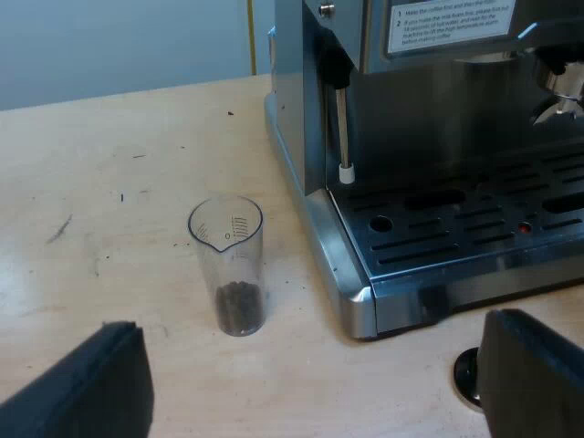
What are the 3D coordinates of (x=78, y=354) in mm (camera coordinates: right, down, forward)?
(-39, 22, 99)

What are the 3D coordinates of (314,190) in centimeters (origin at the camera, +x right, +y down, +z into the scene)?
(1.3, -3.8, 48.8)

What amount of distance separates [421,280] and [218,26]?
847mm

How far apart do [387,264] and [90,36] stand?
0.835 meters

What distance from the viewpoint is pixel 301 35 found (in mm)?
399

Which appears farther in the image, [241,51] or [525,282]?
[241,51]

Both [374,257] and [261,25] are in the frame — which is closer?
[374,257]

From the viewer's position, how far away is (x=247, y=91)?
70.8 cm

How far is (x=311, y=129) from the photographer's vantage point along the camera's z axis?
446mm

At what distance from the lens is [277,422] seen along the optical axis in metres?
0.397

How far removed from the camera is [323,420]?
1.302ft

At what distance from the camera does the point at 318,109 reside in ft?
1.423

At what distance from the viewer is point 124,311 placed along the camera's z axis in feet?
1.537

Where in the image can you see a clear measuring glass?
(228, 265)

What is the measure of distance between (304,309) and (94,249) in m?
0.209

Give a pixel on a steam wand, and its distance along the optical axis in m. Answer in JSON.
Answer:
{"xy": [342, 128], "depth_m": 0.425}

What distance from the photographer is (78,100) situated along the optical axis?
70.1 cm

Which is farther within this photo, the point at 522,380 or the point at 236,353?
the point at 236,353

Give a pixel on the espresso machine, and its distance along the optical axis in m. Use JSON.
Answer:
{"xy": [429, 100], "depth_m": 0.455}

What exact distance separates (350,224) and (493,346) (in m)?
0.344
